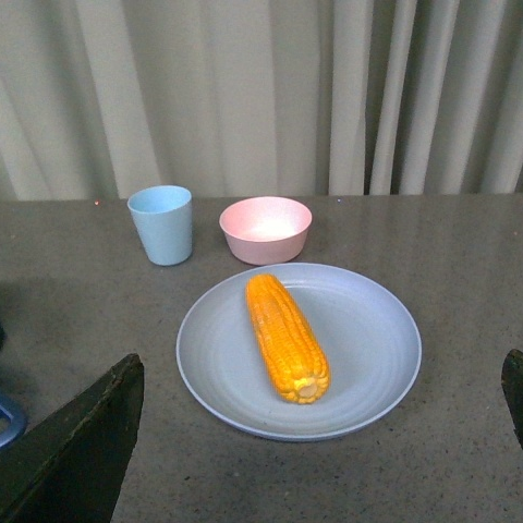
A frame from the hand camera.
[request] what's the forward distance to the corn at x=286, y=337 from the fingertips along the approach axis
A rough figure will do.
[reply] To be level with the corn at x=286, y=337, the gripper must still advance 0.22 metres.
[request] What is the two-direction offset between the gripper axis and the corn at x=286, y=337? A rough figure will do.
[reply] To center the corn at x=286, y=337 on the tool axis, the gripper moves 0.01 metres left and 0.17 metres down.
